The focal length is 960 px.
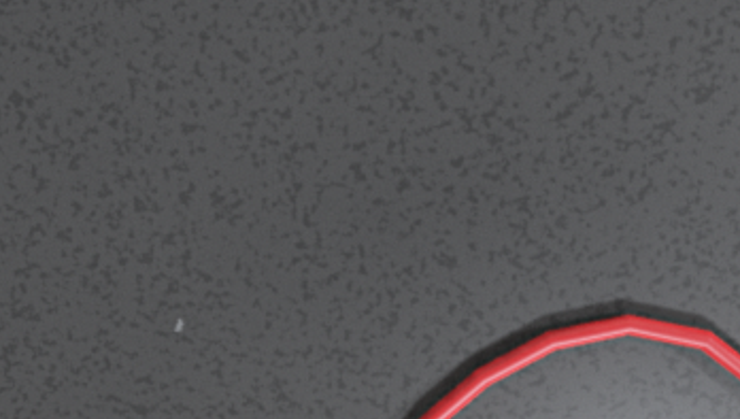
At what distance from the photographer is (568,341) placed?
175 mm

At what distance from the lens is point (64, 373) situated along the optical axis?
191mm

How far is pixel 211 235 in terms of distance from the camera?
0.595ft

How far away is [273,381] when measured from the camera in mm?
187

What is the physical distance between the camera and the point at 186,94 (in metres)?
0.176

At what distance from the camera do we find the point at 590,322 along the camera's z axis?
0.583 ft
